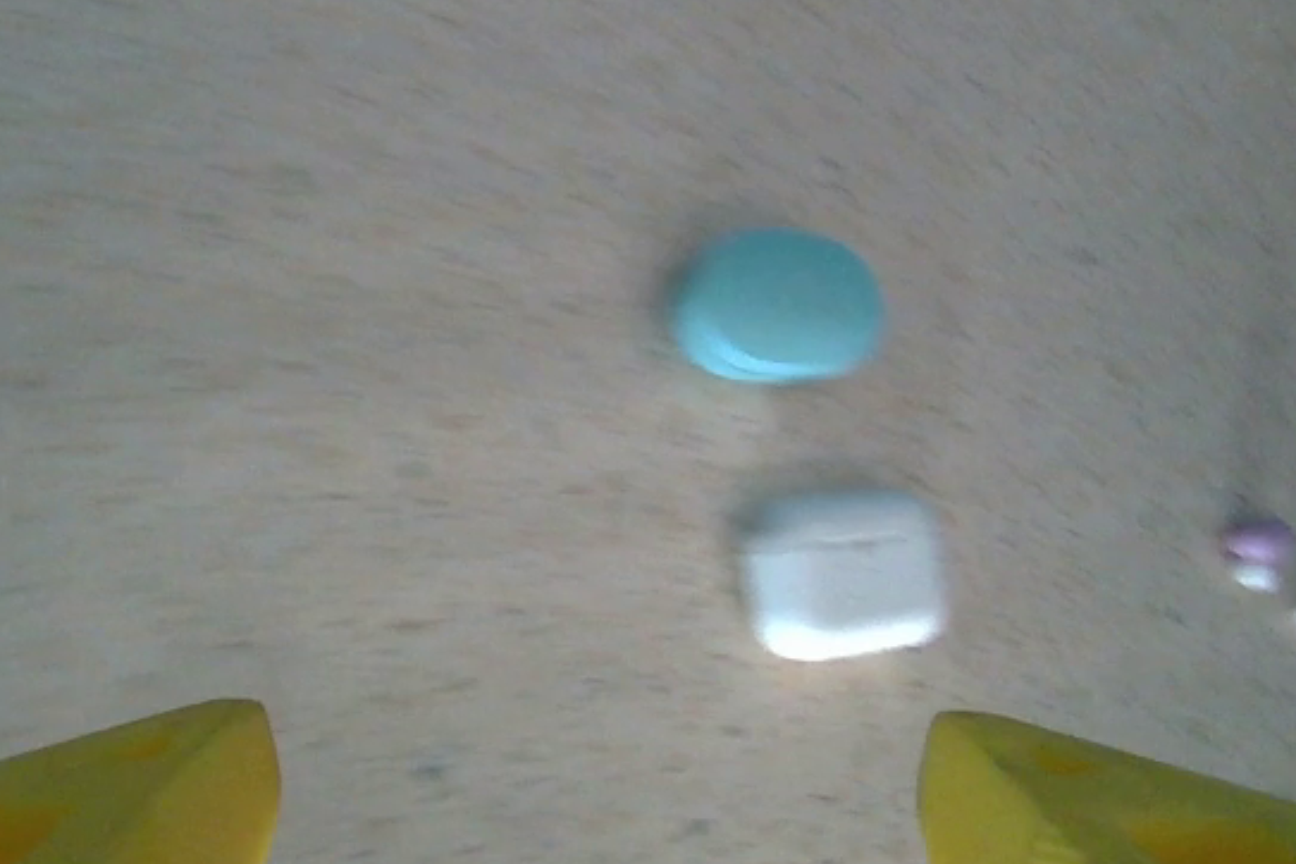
For my lab report, what is the width of the white charging case in mm?
Best guess: 58mm.
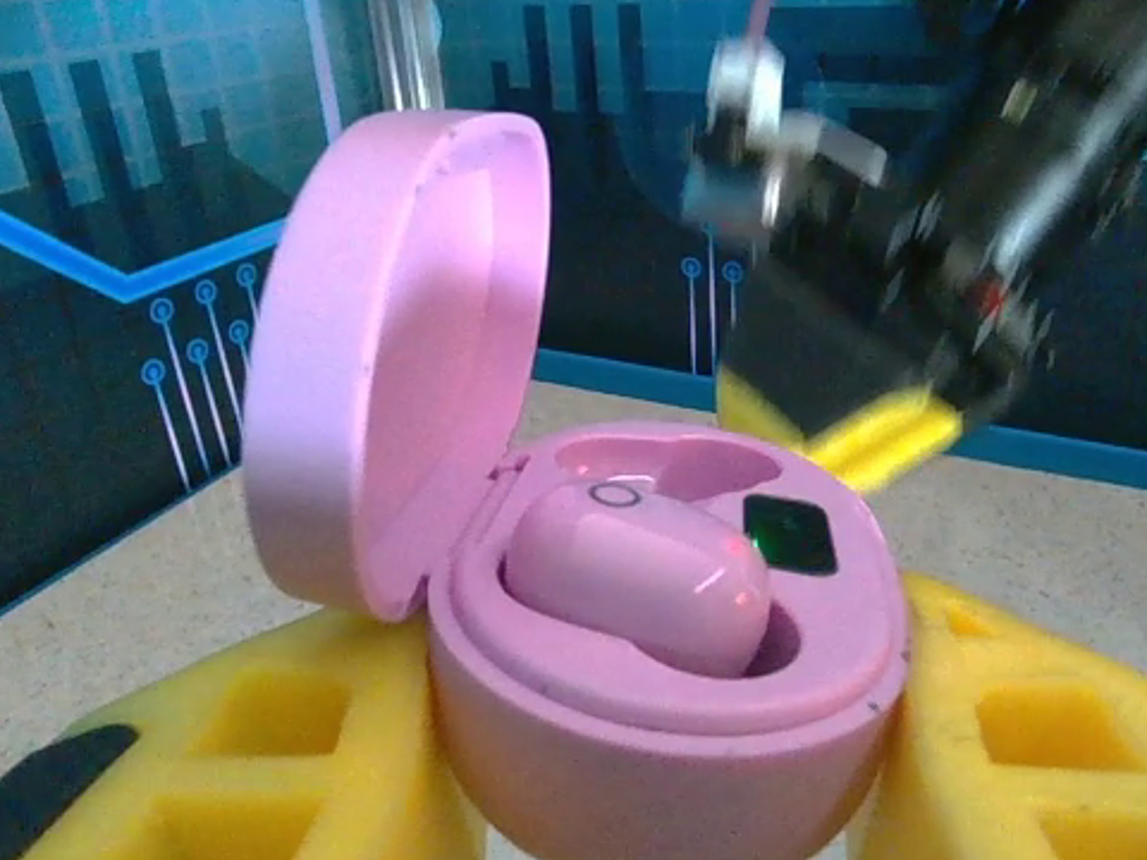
For my lab report, what is the width of the earbud in mm?
Best guess: 10mm.
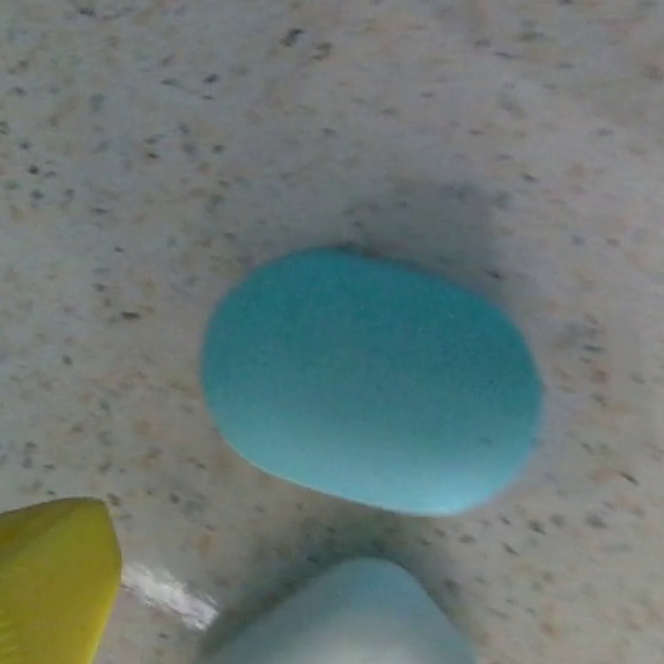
For my lab report, what is the width of the pale blue charging case in mm?
Best guess: 41mm.
